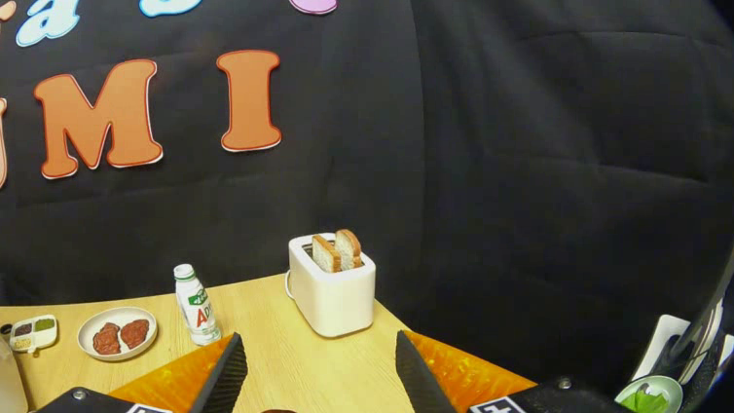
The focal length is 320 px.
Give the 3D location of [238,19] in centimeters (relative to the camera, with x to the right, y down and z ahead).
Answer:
(-32.5, -58.0, 64.1)

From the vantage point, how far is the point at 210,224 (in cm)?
76.8

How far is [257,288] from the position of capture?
0.717 m

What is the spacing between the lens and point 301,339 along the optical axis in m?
0.530

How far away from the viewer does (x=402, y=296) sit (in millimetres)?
1142

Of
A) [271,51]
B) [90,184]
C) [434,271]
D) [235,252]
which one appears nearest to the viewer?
[90,184]

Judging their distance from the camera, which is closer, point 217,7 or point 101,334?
point 101,334

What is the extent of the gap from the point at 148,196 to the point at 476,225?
913 millimetres

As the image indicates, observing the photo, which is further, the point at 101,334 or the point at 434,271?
the point at 434,271

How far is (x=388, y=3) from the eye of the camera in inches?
32.68

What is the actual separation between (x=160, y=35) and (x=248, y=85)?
0.303 m

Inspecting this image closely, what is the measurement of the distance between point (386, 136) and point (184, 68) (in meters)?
0.639

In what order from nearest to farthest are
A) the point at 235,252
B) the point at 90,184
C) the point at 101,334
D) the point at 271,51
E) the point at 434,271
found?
the point at 101,334 → the point at 90,184 → the point at 271,51 → the point at 235,252 → the point at 434,271

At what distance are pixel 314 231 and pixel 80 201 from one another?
0.701m

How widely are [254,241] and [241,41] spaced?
648 millimetres

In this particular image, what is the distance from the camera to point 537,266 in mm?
707

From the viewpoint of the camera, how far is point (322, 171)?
2.943 feet

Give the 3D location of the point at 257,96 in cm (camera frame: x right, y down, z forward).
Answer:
(-28.0, -33.1, 73.2)

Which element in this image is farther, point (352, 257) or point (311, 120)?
point (311, 120)

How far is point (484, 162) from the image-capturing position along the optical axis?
820 millimetres

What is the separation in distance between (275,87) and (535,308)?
0.979 metres

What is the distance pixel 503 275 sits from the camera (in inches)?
31.37

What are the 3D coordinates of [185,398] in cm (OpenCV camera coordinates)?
(-5.8, 7.6, 7.2)
